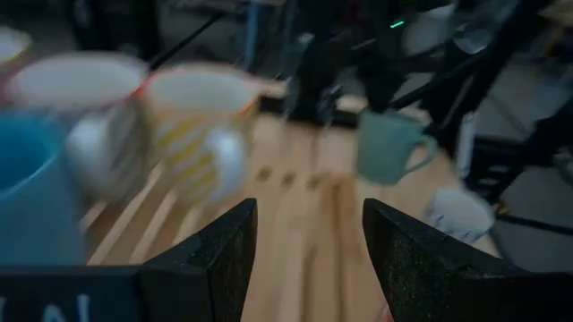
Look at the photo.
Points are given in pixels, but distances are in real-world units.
<question>need distance pixel 195,14 to pixel 431,170</question>
<answer>About 401.1 cm</answer>
<question>Looking at this photo, is pixel 440,182 farther from the camera than pixel 63,182?</question>
<answer>Yes</answer>
<question>Which is nearer to the camera, would you say: pixel 195,14 or pixel 431,170?</question>
<answer>Pixel 431,170</answer>
<question>Is it pixel 204,18 or pixel 522,24 that's closer to the camera?</question>
<answer>Pixel 522,24</answer>
